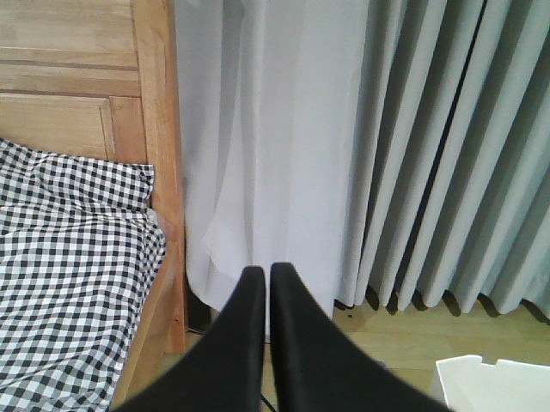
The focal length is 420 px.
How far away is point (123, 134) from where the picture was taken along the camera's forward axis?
0.904 m

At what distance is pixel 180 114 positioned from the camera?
980mm

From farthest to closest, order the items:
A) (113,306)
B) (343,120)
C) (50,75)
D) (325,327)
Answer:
(343,120)
(50,75)
(113,306)
(325,327)

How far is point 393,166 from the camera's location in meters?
1.143

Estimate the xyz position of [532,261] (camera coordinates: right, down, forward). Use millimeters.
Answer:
(809, 217, 1302)

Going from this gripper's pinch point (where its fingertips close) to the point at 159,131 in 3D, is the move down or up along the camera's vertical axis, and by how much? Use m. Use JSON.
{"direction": "up", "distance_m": 0.151}

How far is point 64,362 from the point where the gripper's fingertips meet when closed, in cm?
55.1

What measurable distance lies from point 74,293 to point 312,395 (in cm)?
70.4

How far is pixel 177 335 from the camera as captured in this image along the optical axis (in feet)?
3.877

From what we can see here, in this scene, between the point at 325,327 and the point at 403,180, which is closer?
the point at 325,327

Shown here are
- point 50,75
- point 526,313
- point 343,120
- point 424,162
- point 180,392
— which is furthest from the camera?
point 526,313

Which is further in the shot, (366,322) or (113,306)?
(366,322)

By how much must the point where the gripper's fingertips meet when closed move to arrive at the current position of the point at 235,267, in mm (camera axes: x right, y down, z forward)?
(-75, 171, 975)

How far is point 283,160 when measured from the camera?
1.007 m

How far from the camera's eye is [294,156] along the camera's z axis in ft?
3.315

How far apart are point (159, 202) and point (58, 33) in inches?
15.45

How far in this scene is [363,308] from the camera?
1433mm

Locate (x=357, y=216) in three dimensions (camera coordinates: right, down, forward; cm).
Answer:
(25.9, 7.7, 120.2)

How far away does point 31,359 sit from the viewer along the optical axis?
1.848 feet

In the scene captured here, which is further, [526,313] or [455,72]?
[526,313]

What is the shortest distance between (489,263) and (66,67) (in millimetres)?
1253

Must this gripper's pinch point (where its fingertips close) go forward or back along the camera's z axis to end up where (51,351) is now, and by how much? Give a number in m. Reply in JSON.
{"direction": "forward", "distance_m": 0.461}

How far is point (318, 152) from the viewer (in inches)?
39.76

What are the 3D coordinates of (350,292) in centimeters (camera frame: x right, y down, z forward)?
(26.6, 32.3, 134.0)

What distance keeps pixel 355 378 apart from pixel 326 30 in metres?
0.916

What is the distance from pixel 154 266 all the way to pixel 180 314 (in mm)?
330

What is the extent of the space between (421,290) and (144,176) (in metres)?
0.985
